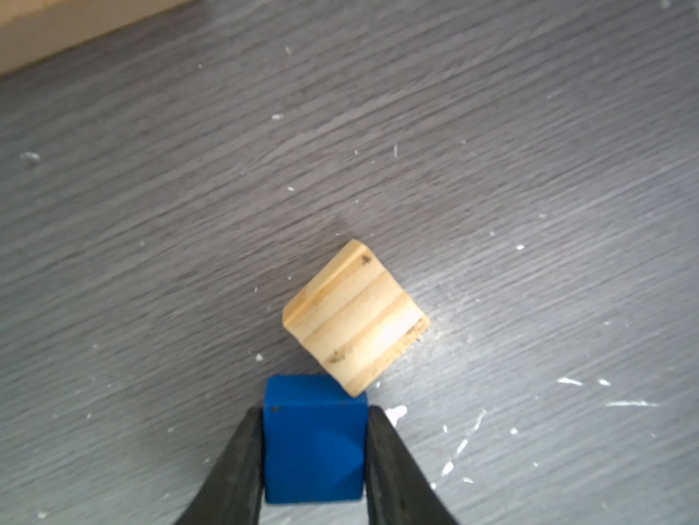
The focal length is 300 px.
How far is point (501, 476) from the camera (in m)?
0.108
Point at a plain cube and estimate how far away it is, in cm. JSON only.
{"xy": [355, 318], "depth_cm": 8.1}
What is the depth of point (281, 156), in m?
0.088
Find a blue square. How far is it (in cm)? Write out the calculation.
Location: (313, 444)
Opposite edges: (264, 440), (365, 439)
Span in pixels = sqrt((365 - 264)**2 + (440 - 439)**2) = 101 px
Physical span ~ 2.8 cm
Distance from the camera = focal length * physical span / span in pixels = 300 * 2.8 / 101 = 8.3 cm
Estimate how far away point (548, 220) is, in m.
0.098
